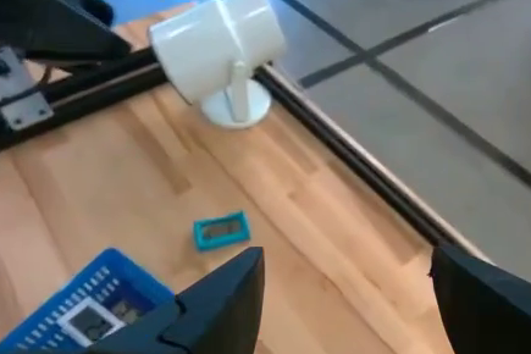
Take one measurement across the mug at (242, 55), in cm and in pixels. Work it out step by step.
True span ≈ 15.0 cm
Endpoints: (176, 88), (283, 36)
Span in the image = √((283 − 176)² + (88 − 36)²) = 119 px
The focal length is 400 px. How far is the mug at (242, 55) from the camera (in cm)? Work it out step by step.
Distance from the camera = focal length × true span ÷ span in the image = 400 × 15.0 ÷ 119 = 50.4 cm
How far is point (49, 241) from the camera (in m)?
0.457
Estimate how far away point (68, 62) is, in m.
0.252
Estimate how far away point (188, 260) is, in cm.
45.9
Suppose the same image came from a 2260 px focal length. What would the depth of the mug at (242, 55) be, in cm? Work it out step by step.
Distance from the camera = focal length × true span ÷ span in the image = 2260 × 15.0 ÷ 119 = 284.9 cm
